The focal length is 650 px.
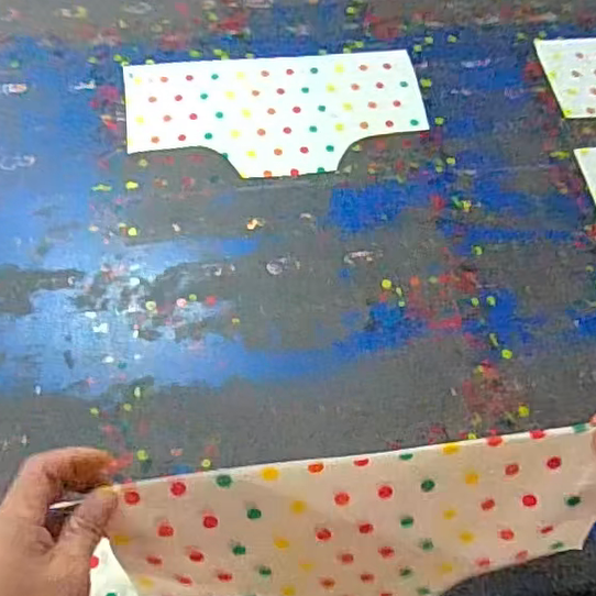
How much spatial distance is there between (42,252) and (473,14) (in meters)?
0.583

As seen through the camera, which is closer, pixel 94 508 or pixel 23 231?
pixel 94 508

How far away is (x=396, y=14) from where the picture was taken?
2.697 feet

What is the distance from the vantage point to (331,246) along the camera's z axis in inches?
25.48

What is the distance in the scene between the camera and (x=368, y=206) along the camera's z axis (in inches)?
26.45

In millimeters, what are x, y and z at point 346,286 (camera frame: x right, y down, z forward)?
(47, -10, 626)

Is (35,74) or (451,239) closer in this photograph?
(451,239)

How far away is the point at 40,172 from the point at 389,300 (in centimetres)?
38.0

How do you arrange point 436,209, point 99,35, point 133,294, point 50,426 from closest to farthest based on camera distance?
point 50,426
point 133,294
point 436,209
point 99,35

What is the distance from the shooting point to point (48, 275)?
616 millimetres

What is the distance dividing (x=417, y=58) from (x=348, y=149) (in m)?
0.161

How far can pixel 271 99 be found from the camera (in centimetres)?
74.4

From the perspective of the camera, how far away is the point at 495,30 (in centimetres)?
81.5

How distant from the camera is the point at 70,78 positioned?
0.742m

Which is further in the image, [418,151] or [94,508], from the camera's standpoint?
[418,151]

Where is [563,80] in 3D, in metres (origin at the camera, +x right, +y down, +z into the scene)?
(0.309, -0.250, 0.786)

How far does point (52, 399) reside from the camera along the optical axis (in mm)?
554

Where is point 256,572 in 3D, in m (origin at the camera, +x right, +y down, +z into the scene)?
(-0.028, 0.188, 0.429)

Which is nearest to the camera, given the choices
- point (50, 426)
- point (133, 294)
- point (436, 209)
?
point (50, 426)

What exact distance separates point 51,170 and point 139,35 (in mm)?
210

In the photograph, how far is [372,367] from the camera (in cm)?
59.6

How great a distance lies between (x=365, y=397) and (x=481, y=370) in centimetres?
11.2

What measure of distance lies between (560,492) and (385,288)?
26.2 centimetres
